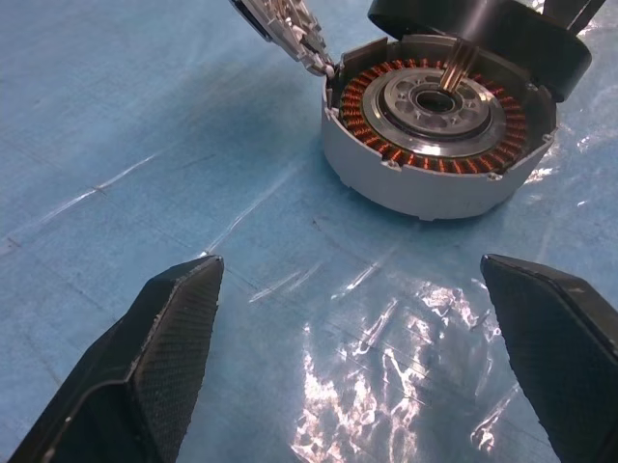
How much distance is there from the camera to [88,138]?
0.18 meters

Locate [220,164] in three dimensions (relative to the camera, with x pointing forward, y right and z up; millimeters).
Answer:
(174, -42, 32)

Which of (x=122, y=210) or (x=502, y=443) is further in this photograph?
(x=122, y=210)

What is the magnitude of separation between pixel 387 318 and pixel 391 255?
0.03 m

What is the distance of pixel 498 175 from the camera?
0.432 feet

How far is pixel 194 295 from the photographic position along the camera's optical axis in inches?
3.28

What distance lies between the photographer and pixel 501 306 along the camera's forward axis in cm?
9.0

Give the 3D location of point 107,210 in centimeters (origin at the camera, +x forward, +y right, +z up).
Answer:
(15.8, -8.6, 1.0)

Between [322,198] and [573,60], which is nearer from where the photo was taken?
[573,60]

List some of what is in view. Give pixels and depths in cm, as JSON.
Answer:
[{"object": "housing", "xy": [430, 184], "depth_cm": 13.1}]

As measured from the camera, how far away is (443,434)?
113 millimetres

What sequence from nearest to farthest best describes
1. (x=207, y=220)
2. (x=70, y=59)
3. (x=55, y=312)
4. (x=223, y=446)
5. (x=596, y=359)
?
(x=596, y=359) < (x=223, y=446) < (x=55, y=312) < (x=207, y=220) < (x=70, y=59)

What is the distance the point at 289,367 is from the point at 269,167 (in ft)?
0.30

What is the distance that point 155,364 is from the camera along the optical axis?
0.06 metres

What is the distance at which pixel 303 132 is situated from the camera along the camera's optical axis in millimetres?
189

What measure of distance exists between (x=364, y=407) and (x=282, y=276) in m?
0.05

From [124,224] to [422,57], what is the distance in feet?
0.48

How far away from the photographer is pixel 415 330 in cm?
12.9
